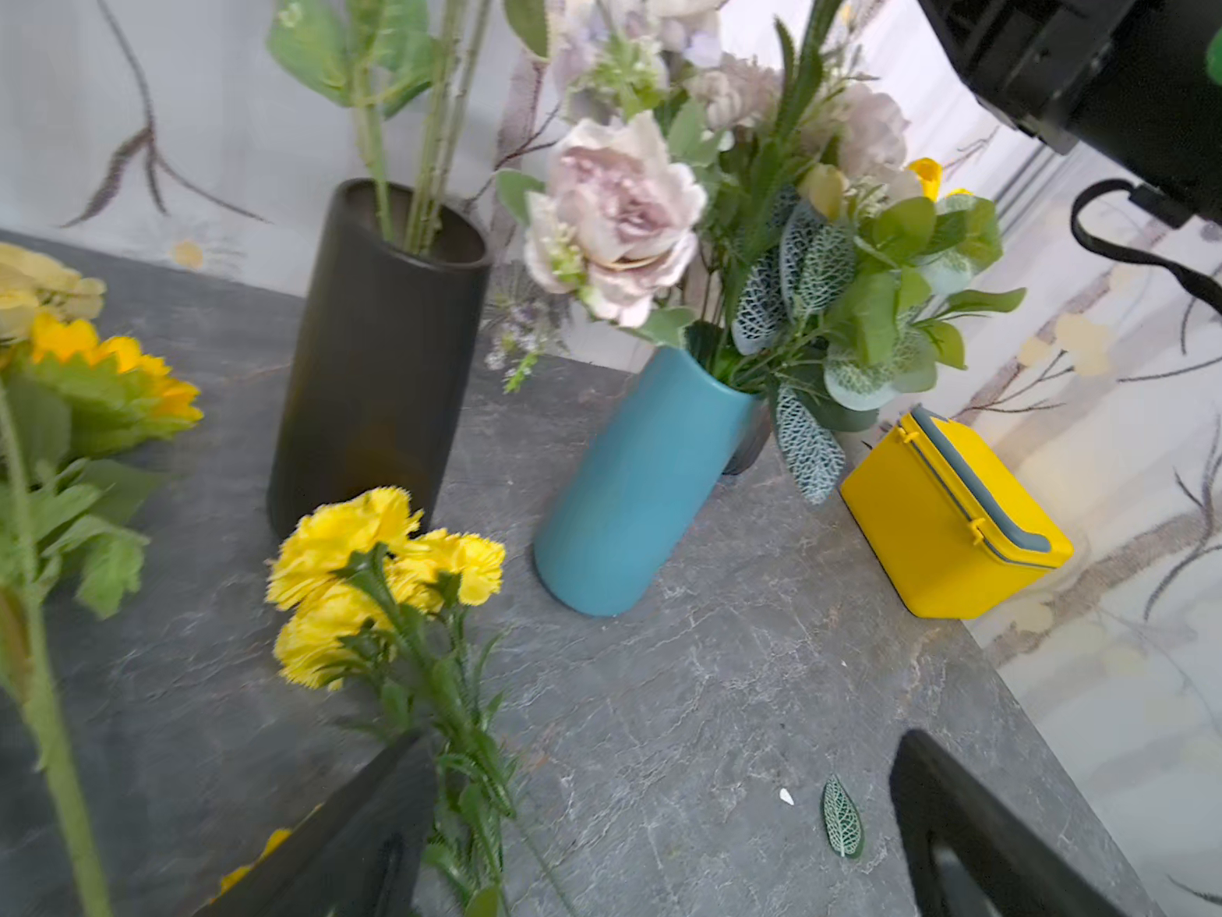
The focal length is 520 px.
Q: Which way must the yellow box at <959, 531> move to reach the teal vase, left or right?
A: left
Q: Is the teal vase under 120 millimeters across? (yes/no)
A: yes
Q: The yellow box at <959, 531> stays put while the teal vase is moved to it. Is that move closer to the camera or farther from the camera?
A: farther
